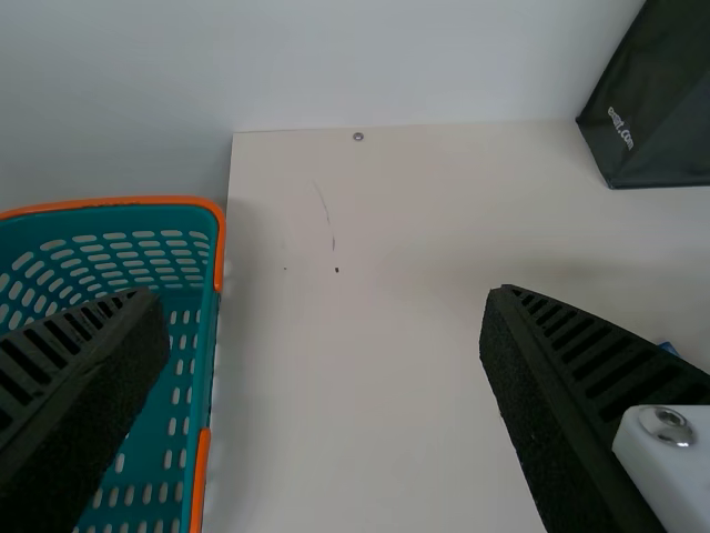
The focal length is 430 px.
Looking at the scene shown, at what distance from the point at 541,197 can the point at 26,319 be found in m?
0.63

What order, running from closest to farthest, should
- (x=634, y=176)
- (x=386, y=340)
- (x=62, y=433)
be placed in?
(x=62, y=433), (x=386, y=340), (x=634, y=176)

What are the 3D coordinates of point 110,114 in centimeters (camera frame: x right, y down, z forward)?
(-31.7, -18.7, 55.6)

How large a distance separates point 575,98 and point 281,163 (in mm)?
420

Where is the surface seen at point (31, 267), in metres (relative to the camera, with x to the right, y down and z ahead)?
(-0.374, 0.009, 0.495)

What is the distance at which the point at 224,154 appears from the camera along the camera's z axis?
0.63 metres

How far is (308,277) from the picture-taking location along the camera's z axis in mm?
484

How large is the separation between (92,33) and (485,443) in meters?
0.59

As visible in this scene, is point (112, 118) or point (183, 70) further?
point (112, 118)

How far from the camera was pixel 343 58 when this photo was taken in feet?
1.72

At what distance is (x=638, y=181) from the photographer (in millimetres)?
549

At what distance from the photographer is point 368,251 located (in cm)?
50.3

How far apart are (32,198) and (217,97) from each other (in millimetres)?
358

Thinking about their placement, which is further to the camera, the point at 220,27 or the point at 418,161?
the point at 418,161

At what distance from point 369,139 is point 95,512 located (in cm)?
55.9

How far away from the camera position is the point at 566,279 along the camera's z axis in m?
0.49

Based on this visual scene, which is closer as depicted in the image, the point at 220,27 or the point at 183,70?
the point at 220,27

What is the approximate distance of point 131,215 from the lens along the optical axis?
1.605ft

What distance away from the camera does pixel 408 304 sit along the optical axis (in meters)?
0.47

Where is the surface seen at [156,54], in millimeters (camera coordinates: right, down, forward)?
(-229, -237, 497)

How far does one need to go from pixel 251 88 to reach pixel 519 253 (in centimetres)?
38.7

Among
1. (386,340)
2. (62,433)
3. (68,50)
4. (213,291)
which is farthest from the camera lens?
(68,50)

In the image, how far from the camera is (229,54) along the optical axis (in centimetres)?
50.6
